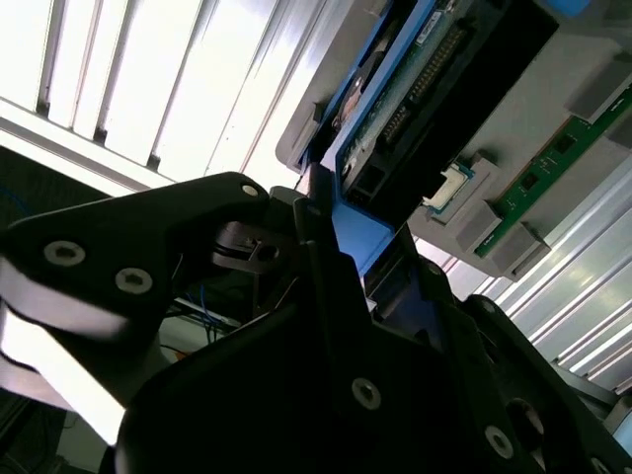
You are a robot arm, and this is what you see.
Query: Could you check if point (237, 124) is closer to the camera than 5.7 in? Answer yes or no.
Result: No.
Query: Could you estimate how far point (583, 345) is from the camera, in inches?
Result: 14.0 in.
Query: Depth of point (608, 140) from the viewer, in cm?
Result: 25.1 cm.
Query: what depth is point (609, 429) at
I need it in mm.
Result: 370 mm.
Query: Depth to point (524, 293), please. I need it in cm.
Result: 32.6 cm.
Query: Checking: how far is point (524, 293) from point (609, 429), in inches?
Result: 7.0 in.
